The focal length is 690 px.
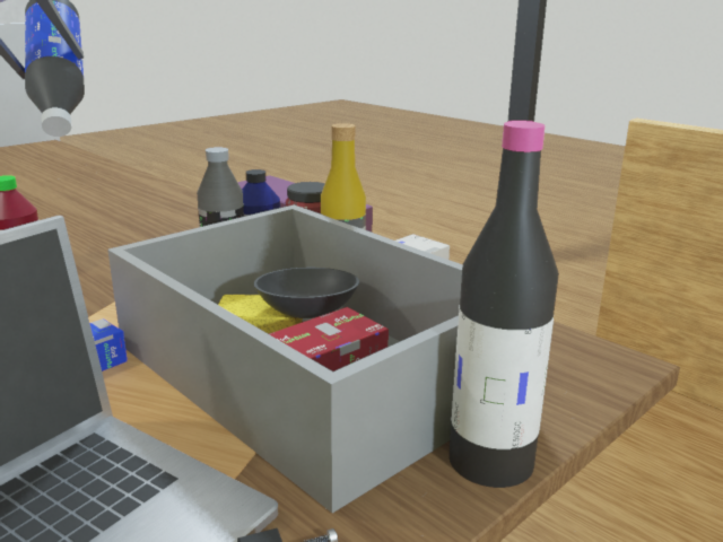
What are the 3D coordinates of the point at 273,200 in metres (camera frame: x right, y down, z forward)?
(-0.129, -0.104, 1.026)

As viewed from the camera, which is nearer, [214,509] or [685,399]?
[214,509]

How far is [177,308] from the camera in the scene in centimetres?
67.4

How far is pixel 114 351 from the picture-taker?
2.502 feet

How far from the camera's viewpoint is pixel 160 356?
73.4 centimetres

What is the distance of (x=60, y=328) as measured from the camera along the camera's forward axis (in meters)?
0.610

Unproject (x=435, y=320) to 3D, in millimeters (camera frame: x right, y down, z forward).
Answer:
(82, 55, 771)

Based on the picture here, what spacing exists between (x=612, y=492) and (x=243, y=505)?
120.8 cm

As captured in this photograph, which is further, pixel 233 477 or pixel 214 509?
pixel 233 477

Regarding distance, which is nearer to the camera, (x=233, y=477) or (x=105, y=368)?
(x=233, y=477)

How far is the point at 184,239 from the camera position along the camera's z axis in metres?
0.819

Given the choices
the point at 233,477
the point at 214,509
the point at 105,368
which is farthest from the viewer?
the point at 105,368

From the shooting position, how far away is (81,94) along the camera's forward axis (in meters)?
0.794

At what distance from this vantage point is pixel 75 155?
5.676ft

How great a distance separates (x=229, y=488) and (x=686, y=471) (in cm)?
136.6

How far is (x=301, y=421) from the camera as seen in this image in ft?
1.829

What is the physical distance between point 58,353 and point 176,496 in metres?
0.169

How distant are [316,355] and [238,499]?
0.153 m

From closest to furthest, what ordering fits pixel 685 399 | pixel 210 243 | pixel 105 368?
1. pixel 105 368
2. pixel 210 243
3. pixel 685 399

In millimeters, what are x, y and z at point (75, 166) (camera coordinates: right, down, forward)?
(-669, -244, 1622)

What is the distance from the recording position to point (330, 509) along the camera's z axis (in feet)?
1.832

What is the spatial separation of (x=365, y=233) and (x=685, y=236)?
1255 mm

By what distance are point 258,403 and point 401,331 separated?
25.9cm
